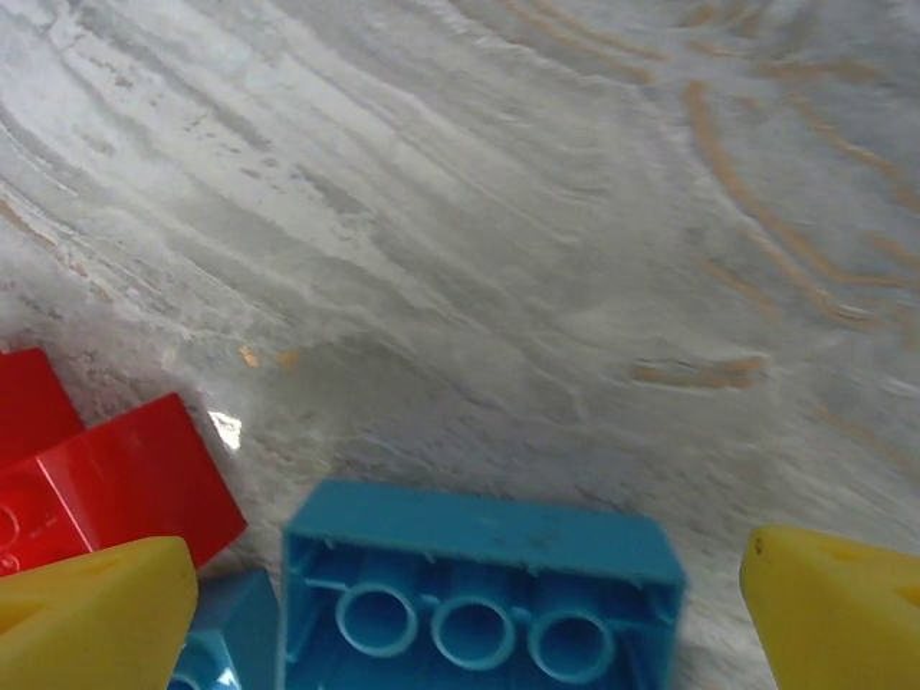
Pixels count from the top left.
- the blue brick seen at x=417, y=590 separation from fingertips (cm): 1.0
